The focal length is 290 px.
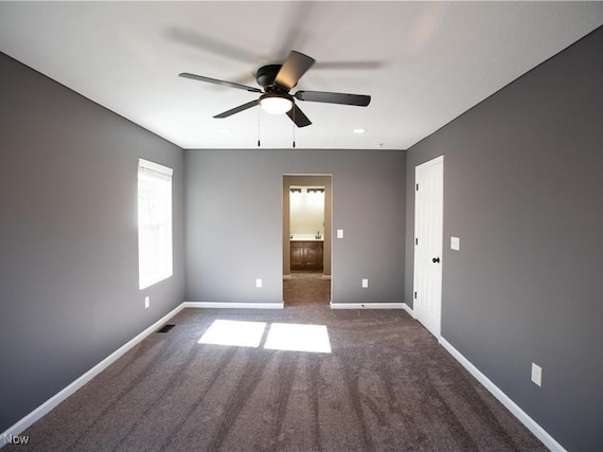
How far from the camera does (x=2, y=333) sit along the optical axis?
1.87 metres

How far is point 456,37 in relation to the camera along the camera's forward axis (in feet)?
5.26

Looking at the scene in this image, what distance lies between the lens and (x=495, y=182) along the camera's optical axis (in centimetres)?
236

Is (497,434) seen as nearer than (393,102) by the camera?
Yes

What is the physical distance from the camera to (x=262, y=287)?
180 inches

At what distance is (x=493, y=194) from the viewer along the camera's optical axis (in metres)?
2.38

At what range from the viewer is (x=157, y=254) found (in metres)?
4.01

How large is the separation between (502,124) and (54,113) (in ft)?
11.4

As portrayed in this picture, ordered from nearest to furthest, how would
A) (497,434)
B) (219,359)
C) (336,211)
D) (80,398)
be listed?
(497,434), (80,398), (219,359), (336,211)

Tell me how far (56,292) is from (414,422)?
2.80m

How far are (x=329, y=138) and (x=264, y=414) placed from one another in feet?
10.2

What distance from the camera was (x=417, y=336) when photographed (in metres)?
3.48

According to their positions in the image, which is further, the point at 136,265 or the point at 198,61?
the point at 136,265

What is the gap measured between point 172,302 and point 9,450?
242 centimetres

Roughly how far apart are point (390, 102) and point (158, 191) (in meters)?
3.14

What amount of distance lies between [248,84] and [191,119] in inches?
43.3

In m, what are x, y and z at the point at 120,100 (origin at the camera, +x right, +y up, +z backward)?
(-1.59, 1.11, -2.61)

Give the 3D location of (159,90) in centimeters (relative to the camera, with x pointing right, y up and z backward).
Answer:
(-114, 109, -238)

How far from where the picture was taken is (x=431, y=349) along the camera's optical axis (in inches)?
123

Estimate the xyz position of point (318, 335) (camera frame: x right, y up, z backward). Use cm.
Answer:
(21, -133, -353)

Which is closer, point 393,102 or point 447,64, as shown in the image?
point 447,64

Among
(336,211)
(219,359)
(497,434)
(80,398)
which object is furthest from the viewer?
(336,211)

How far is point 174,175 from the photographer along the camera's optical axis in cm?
427
